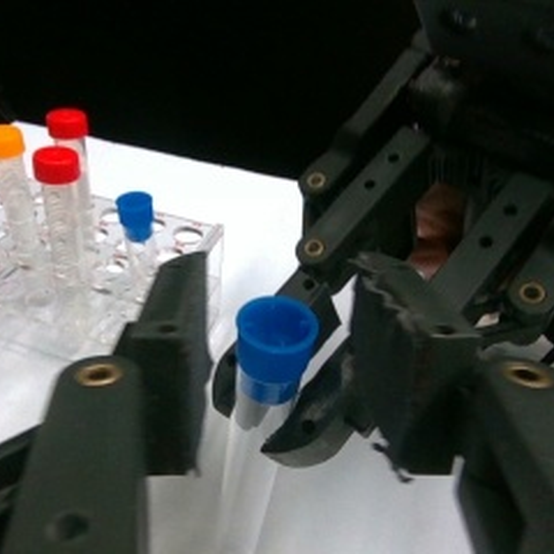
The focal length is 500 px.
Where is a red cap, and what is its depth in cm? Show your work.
Pixel: (54, 158)
Edges: (33, 165), (77, 165)
Apparent size = 77 − 33 = 44 px
True size ≈ 1.9 cm
Depth = focal length × true size ÷ apparent size = 500 × 1.9 ÷ 44 = 21.6 cm
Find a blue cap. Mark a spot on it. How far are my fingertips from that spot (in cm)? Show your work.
Where the fingertips would meet: pixel (278, 310), depth ≈ 11.4 cm
Blue cap: pixel (278, 326), depth ≈ 10.7 cm
Ahead = object depth − fingertip depth = 10.7 − 11.4 = -0.7 cm
Right of the fingertips ≈ -0.1 cm
Down from the fingertips ≈ 0.3 cm
Distance = √(ahead² + right² + down²) = √((-0.7)² + (-0.1)² + 0.3²) = 0.8 cm
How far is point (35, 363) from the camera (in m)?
0.296
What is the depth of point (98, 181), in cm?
47.2
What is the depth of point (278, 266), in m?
0.389
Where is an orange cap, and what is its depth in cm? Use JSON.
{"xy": [3, 144], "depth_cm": 25.9}
